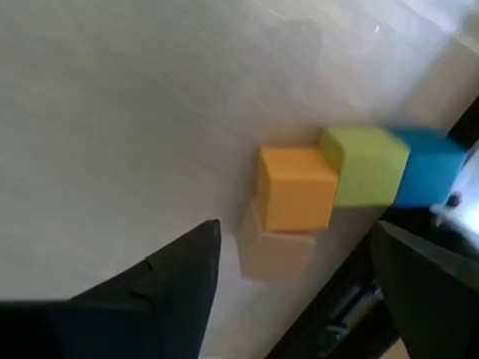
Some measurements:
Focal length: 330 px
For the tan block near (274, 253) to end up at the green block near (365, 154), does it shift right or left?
right
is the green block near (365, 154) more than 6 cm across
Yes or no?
no
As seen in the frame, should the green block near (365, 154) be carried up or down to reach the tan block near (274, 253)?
down
